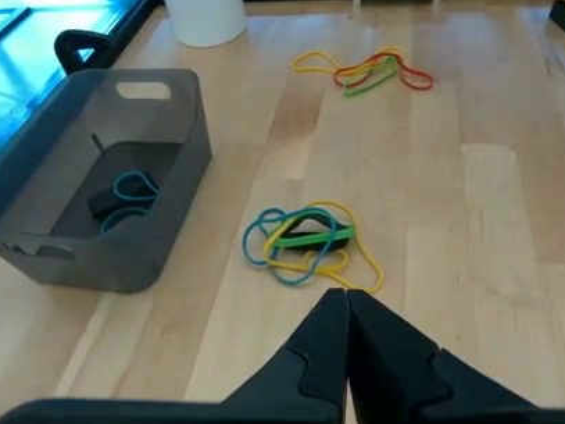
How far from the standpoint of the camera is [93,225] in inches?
15.93

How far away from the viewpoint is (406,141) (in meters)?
0.436

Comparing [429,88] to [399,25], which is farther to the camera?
[399,25]

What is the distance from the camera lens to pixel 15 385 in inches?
12.39

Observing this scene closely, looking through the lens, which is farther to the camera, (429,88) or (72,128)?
(429,88)

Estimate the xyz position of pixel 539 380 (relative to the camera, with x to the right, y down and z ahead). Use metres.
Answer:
(0.162, 0.106, 0.274)

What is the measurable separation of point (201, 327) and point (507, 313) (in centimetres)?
21.7

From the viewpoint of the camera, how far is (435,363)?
0.218 feet

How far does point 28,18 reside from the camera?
2.957 metres

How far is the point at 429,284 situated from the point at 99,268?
0.243 meters

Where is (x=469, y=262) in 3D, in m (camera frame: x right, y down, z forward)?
(0.142, 0.038, 0.337)

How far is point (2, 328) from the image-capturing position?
13.72 inches

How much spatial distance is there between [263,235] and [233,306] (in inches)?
2.74

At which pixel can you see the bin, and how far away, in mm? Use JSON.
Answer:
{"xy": [99, 175], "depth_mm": 451}

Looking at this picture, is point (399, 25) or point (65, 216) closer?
point (65, 216)

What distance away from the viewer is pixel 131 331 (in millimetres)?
333

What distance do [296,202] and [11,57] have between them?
2873 millimetres

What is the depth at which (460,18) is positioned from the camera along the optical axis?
0.576 metres
